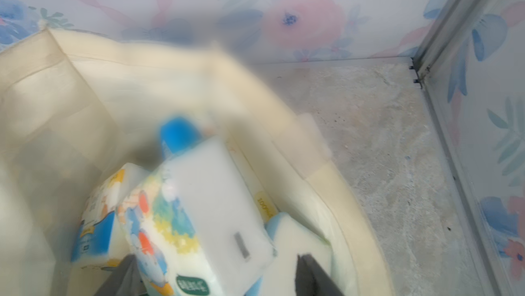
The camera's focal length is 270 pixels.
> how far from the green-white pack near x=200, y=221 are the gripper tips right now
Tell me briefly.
The green-white pack near x=200, y=221 lies roughly 2.5 inches from the fingertips.
